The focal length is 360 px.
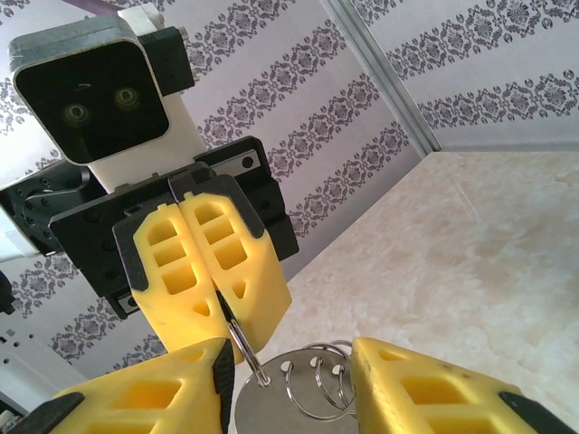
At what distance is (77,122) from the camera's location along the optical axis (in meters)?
0.130

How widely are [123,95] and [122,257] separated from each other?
0.198 feet

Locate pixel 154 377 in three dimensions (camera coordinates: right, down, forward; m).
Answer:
(-0.027, 0.031, 0.071)

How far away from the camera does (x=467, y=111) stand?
685mm

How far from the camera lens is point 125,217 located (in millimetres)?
156

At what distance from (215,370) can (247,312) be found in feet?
0.116

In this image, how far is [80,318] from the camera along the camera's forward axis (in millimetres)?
734

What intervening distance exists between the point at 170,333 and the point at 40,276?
737 mm

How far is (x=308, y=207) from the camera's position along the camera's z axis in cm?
82.3

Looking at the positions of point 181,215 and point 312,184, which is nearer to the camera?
point 181,215

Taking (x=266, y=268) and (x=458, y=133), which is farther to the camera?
(x=458, y=133)

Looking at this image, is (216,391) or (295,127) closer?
(216,391)

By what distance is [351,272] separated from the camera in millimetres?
647

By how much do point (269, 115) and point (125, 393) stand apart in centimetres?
74.3

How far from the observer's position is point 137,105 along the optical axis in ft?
0.452

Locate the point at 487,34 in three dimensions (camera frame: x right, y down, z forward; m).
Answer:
(0.300, -0.283, 0.535)

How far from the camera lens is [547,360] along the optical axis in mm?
318

